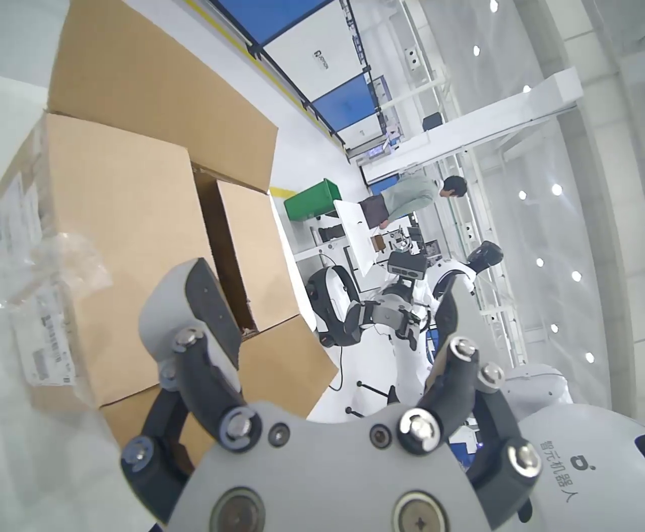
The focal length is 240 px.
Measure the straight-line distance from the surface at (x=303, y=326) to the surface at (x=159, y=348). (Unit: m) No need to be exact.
Approximately 0.3 metres
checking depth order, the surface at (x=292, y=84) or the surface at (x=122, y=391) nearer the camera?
The surface at (x=122, y=391)
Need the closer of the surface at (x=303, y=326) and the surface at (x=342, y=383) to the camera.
The surface at (x=303, y=326)
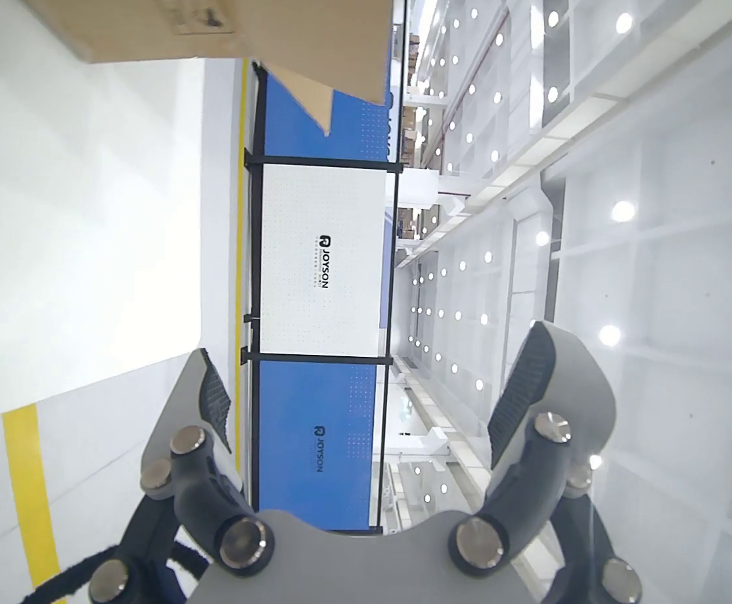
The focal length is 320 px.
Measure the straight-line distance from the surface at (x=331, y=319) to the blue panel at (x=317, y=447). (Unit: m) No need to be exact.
Approximately 1.0 metres
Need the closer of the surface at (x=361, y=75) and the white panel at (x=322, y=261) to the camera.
The surface at (x=361, y=75)
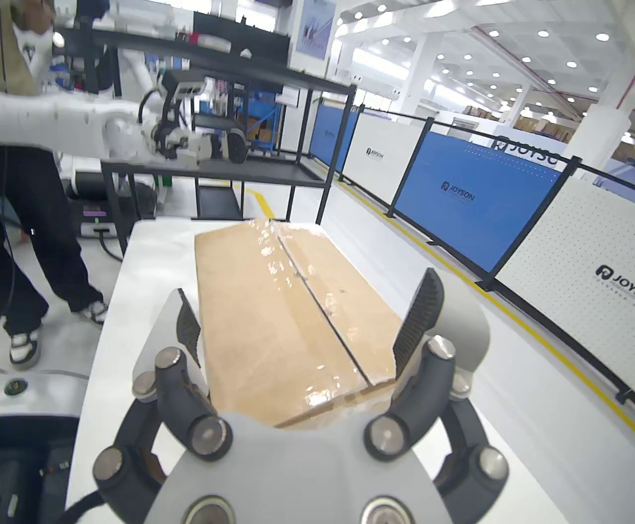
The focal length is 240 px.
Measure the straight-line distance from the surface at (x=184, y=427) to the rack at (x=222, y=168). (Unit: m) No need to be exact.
Approximately 0.8 metres
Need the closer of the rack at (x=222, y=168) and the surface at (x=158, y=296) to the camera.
The surface at (x=158, y=296)
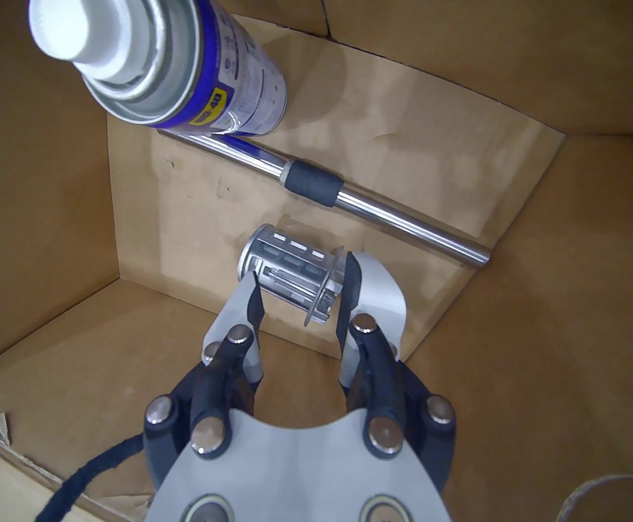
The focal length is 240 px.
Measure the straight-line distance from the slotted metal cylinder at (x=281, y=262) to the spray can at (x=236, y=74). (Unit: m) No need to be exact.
Approximately 0.1 metres
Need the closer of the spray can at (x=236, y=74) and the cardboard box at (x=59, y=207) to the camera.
The spray can
